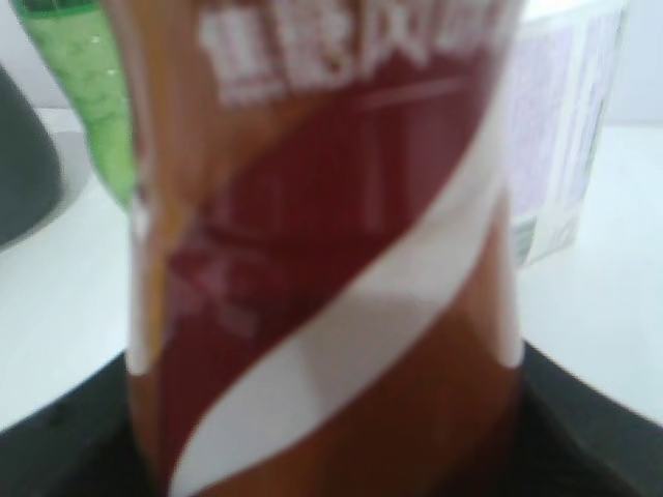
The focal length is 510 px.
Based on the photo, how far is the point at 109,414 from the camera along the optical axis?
7.5cm

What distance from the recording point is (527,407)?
77mm

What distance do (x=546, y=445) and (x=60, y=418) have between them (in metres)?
0.069

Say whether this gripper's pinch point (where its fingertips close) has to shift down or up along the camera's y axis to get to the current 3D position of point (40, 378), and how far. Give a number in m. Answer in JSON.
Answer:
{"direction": "down", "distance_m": 0.039}

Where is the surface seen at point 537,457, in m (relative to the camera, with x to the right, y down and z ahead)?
(0.029, 0.033, 0.073)

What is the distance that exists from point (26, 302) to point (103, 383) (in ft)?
0.691

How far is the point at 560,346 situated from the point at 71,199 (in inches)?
11.24

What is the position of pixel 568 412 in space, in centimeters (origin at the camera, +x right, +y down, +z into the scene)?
(3.3, 2.6, 7.3)

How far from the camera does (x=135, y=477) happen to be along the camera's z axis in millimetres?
78

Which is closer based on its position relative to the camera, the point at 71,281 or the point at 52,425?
the point at 52,425

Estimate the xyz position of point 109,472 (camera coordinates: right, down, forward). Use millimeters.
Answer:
(-31, 33, 71)

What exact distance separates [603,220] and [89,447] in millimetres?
228

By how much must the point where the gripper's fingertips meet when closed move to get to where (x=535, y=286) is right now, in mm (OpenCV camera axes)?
(85, -2, 91)

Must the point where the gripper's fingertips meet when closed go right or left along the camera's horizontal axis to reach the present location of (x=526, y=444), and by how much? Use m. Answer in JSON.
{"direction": "right", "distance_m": 0.030}

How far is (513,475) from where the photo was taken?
82 millimetres

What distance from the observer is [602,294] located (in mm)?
203

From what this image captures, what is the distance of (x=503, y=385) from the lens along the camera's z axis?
0.084 m

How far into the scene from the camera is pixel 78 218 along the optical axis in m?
0.302

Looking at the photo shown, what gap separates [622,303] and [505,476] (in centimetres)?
14.3

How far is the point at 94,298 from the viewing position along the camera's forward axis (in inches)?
9.88

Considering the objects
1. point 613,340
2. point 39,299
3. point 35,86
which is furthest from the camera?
point 35,86

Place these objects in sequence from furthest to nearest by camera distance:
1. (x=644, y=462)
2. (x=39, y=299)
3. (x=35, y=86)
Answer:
(x=35, y=86)
(x=39, y=299)
(x=644, y=462)

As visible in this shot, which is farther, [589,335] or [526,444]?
[589,335]

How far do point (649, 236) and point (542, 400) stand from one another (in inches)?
7.05

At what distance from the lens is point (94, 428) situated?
0.071 m

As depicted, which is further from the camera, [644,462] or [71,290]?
[71,290]

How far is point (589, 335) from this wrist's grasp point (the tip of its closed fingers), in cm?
12.0
